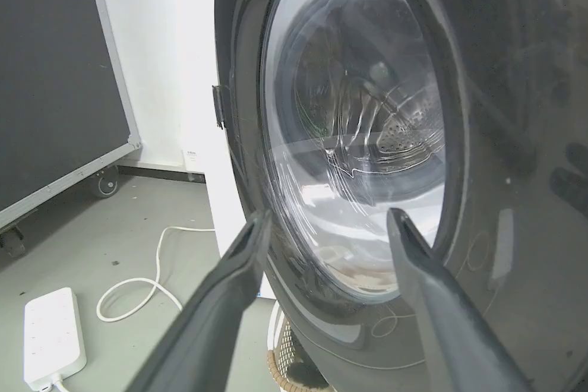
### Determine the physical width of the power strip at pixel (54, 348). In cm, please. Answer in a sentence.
My estimate is 11.6cm.

